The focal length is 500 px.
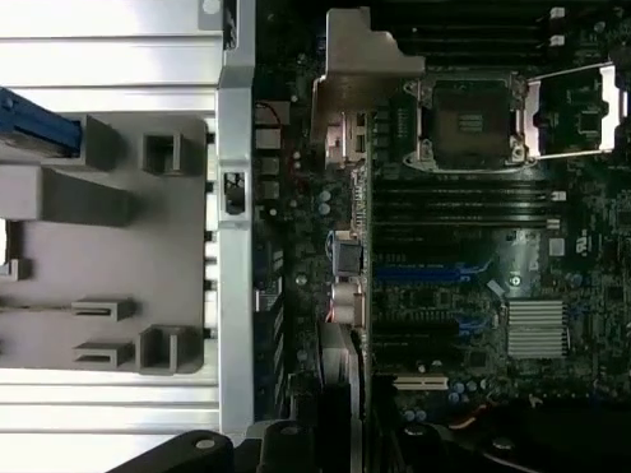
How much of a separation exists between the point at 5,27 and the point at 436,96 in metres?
0.357

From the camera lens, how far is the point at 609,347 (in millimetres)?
387

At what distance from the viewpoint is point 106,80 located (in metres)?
0.413

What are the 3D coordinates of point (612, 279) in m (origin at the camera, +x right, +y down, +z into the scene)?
(0.231, 0.034, 0.387)

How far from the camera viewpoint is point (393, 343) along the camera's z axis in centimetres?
38.8

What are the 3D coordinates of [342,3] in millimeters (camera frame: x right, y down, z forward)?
(20, -178, 384)

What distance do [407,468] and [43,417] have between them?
0.413m

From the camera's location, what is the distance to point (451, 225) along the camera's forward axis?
387 millimetres

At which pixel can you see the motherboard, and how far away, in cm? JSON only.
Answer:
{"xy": [509, 241], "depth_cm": 38.8}

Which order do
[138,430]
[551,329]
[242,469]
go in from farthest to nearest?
[138,430] → [551,329] → [242,469]

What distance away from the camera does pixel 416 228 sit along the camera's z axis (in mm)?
388

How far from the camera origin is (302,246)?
1.279 feet

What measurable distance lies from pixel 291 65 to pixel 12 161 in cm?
23.2

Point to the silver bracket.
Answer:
(360, 82)

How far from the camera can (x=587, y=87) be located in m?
0.387

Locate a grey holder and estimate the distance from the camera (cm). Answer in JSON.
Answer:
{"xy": [74, 254], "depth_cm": 40.6}

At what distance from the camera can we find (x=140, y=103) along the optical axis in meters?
0.412

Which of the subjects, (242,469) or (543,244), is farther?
(543,244)

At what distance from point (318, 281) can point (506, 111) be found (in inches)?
7.67
